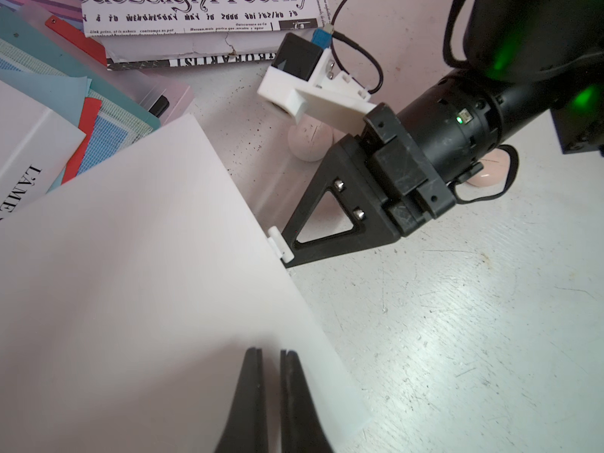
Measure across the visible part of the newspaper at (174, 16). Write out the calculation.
Real size ~ 24.8 cm
Edge pixels: (83, 16), (329, 16)
Size in pixels = 329 - 83 = 246 px
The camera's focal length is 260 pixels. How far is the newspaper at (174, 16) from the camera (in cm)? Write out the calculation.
Distance from the camera = focal length * real size / size in pixels = 260 * 24.8 / 246 = 26.2 cm
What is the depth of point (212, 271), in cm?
11.1
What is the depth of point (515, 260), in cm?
25.2
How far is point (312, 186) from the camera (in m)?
0.17
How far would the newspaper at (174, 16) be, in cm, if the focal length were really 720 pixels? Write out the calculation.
Distance from the camera = focal length * real size / size in pixels = 720 * 24.8 / 246 = 72.6 cm
